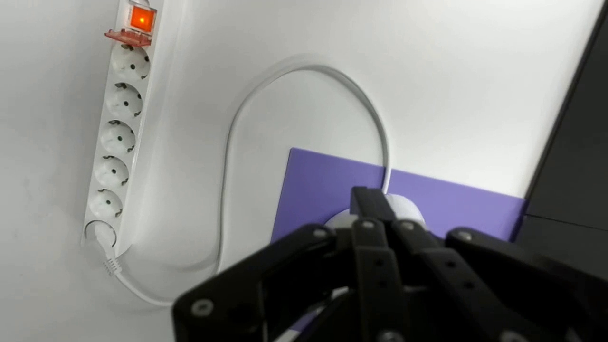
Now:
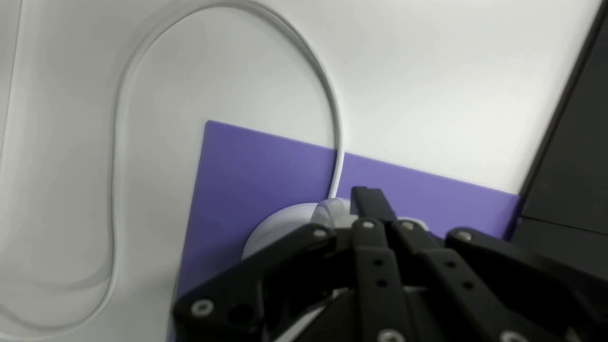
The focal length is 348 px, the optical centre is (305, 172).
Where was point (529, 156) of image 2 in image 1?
[530, 170]
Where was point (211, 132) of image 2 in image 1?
[294, 156]
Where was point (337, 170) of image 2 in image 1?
[385, 181]
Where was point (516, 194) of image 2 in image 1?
[522, 197]
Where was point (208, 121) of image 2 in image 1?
[292, 148]
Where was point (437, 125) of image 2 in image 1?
[459, 148]
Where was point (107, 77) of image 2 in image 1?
[223, 119]
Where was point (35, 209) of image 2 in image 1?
[168, 211]
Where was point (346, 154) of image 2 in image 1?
[393, 169]
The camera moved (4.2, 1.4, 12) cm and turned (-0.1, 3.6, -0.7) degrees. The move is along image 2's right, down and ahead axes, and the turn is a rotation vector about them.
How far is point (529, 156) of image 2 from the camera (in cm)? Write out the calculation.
Same point in image 1: (530, 170)
Lens distortion: small
Corrected for the turn = (530, 170) rotated by (0.1, -3.6, 0.7) degrees = (500, 172)
Parallax in x = 500 - 529 = -29 px
Pixels from centre = 500 - 305 = 195 px
Depth = (focal length * move right - pixels from centre * move ahead) / parallax = (348 * 4.2 - 195 * 12) / (-29) = (1461.6 - 2340) / (-29) = -878.4 / (-29) = 30.3 cm
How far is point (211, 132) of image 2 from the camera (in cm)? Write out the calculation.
Same point in image 1: (294, 156)
Lens distortion: small
Corrected for the turn = (294, 156) rotated by (0.1, -3.6, 0.7) degrees = (272, 155)
Parallax in x = 272 - 211 = 61 px
Pixels from centre = 272 - 305 = -33 px
Depth = (focal length * move right - pixels from centre * move ahead) / parallax = (348 * 4.2 - (-33) * 12) / 61 = (1461.6 - (-396)) / 61 = 1857.6 / 61 = 30.5 cm
